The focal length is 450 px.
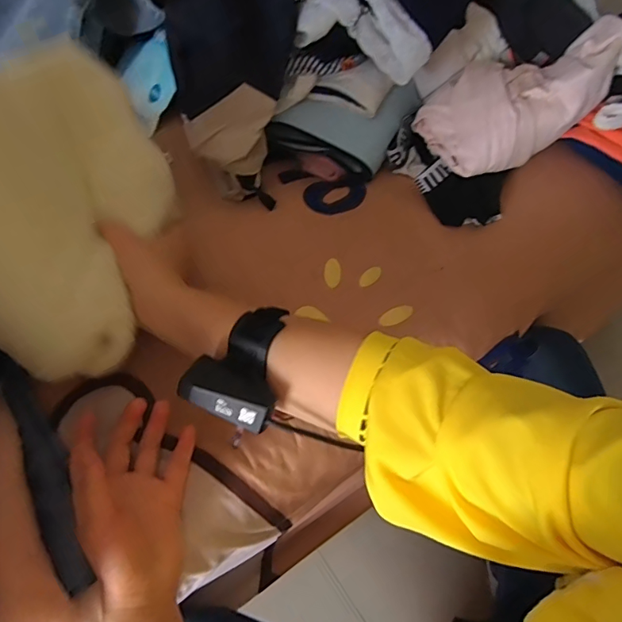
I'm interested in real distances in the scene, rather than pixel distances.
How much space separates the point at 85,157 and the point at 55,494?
0.987 feet

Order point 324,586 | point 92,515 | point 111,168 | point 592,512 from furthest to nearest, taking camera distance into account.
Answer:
point 324,586 > point 111,168 > point 92,515 > point 592,512

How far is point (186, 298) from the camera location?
15.39 inches

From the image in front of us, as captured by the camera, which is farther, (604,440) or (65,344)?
(65,344)

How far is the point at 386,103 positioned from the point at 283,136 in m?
0.141

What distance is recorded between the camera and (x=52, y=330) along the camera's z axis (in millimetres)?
376

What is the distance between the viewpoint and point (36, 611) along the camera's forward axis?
318 millimetres

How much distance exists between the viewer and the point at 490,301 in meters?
0.502

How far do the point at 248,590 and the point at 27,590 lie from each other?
13.32 inches

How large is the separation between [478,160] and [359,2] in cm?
22.4

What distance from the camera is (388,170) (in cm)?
58.7

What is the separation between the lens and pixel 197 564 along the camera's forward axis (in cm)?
40.2

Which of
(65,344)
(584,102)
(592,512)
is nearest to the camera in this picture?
(592,512)

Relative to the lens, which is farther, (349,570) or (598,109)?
(349,570)

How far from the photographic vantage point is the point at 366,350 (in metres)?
0.331

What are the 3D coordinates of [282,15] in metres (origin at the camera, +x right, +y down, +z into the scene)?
(-0.031, -0.342, 0.528)

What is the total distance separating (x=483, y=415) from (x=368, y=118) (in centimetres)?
43.2

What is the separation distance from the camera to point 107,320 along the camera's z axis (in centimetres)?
39.5

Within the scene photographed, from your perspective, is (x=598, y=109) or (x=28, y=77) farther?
(x=598, y=109)

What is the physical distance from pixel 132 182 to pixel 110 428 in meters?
0.239

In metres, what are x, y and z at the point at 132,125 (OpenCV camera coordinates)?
(-0.179, -0.188, 0.473)

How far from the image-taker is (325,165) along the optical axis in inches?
23.75

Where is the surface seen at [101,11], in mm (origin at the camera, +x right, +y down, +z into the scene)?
(-279, -403, 630)
